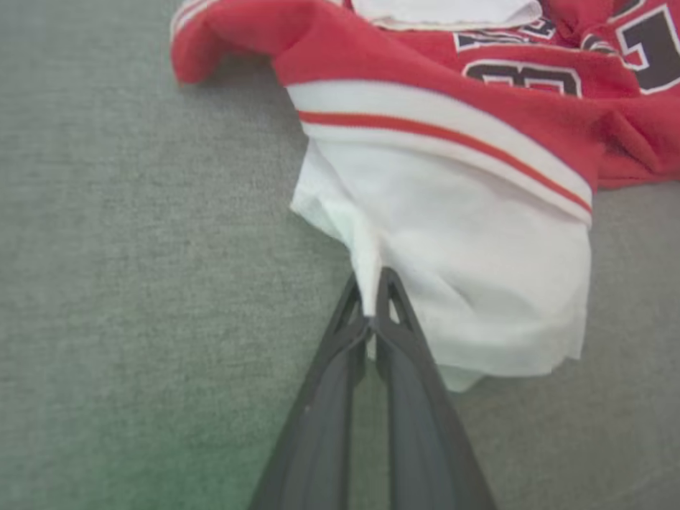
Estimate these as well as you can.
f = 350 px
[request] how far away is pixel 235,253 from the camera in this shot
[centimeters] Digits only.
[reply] 11.0
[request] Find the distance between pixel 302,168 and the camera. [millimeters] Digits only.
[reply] 124
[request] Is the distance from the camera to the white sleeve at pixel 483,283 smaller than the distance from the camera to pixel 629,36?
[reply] Yes.
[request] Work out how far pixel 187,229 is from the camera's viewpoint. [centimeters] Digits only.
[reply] 11.2
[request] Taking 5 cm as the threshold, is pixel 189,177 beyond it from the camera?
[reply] Yes.
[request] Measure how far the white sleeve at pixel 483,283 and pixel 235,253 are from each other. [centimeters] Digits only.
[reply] 7.7
